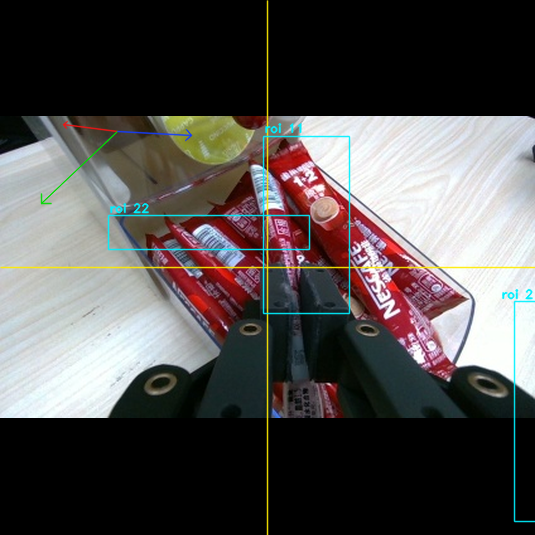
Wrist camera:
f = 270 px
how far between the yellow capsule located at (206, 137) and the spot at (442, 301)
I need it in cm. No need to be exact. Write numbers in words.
Fifteen centimetres
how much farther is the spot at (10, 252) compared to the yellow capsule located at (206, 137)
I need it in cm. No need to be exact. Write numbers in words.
Eleven centimetres
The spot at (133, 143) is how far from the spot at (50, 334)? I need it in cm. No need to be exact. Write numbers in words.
Sixteen centimetres
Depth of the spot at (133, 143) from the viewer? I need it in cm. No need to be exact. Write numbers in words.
Eleven centimetres
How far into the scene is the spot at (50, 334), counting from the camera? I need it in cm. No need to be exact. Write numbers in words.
Nineteen centimetres
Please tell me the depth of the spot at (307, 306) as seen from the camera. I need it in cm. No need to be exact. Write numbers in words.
Nine centimetres
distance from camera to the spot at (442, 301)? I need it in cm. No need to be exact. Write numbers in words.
Fifteen centimetres
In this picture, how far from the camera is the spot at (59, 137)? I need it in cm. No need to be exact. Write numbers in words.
Nine centimetres
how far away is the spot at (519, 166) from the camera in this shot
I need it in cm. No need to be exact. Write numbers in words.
Thirty-two centimetres
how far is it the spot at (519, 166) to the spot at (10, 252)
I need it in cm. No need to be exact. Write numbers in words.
Fifty-four centimetres
